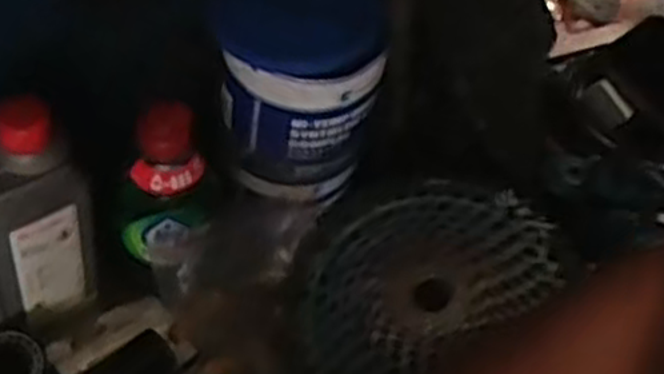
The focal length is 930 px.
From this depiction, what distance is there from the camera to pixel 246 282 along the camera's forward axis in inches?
24.26

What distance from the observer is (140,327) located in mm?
618

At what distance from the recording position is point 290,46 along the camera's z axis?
0.54 m

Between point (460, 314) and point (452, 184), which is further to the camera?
point (452, 184)

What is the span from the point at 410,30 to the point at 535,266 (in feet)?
0.57

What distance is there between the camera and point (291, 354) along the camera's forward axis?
60.5 cm

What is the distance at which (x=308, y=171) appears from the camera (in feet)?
1.97

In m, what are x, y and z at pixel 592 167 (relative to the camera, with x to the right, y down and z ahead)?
(0.185, -0.013, 0.672)

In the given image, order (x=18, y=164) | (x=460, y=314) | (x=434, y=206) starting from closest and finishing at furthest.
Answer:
1. (x=18, y=164)
2. (x=460, y=314)
3. (x=434, y=206)

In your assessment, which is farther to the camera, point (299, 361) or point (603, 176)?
point (603, 176)

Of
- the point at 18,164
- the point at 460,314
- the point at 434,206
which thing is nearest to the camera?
the point at 18,164

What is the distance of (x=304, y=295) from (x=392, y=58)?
0.17m

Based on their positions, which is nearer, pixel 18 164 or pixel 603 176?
pixel 18 164

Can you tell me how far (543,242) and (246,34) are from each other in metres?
0.24

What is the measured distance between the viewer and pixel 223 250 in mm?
606

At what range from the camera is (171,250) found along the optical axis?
1.961 feet

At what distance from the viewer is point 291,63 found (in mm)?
526

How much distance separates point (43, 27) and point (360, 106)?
0.621ft

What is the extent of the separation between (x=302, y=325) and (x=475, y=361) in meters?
0.12

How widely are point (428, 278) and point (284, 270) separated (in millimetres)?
104

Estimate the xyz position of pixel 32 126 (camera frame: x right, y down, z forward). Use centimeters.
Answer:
(-15.7, -3.2, 48.4)

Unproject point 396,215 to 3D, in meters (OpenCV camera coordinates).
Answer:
(0.043, 0.019, 0.631)

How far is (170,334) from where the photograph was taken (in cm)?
61.0
